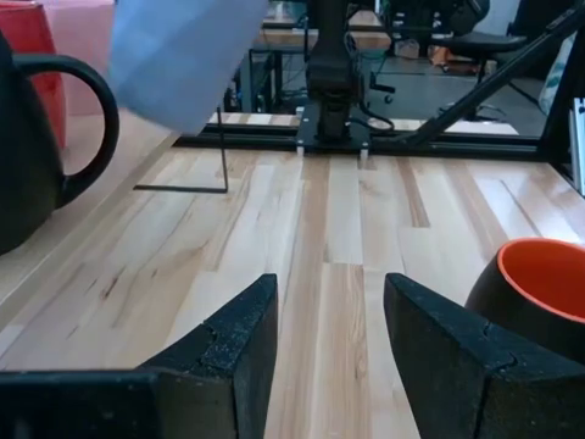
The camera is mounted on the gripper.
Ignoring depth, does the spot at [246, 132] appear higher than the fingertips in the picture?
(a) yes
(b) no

(a)

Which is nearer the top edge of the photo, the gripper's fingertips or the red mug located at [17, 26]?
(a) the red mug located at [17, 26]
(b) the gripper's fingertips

(a)

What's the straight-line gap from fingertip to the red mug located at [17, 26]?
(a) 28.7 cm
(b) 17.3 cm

(a)

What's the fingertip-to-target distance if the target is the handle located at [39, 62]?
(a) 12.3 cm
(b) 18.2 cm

(b)

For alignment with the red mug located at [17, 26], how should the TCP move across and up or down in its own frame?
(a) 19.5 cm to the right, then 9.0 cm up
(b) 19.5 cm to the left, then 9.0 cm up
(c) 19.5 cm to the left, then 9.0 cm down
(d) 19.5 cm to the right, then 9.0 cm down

(b)

